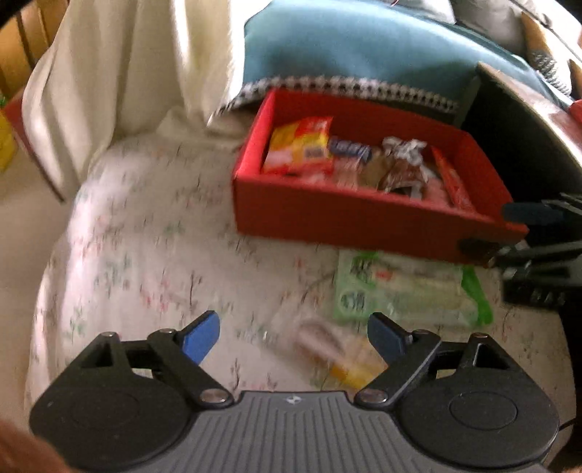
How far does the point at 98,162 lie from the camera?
294 millimetres

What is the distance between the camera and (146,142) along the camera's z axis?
316 mm

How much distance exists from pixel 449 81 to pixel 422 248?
0.944 ft

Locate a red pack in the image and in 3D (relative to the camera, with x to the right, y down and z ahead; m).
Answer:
[451, 181], at (0.189, -0.084, 0.275)

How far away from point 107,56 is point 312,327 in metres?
0.378

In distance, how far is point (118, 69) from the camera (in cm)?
22.5

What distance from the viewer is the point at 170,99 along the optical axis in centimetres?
29.6

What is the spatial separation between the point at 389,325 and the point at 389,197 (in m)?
0.114

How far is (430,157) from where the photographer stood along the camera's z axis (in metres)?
0.317

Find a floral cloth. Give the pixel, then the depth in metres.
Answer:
(145, 262), 0.225 metres

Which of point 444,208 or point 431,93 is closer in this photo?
point 444,208

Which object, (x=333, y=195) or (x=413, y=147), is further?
(x=413, y=147)

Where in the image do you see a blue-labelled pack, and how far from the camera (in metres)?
(351, 151), 0.281 metres

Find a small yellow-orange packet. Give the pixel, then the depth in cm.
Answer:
[338,353], 19.1 cm

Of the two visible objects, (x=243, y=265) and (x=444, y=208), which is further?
(x=243, y=265)

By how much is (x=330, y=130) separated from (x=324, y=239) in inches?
6.92

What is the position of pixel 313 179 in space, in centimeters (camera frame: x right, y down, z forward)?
(2.0, -7.0, 25.6)

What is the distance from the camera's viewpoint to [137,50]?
20.9 cm

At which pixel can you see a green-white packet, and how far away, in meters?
(404,291), 0.216 meters

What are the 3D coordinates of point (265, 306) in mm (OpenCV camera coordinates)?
(-22, 43, 215)

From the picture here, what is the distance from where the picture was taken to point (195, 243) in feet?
0.786

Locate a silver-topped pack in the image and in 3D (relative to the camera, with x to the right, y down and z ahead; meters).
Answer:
[404, 160], at (0.135, -0.111, 0.295)

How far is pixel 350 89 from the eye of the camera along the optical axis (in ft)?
0.937
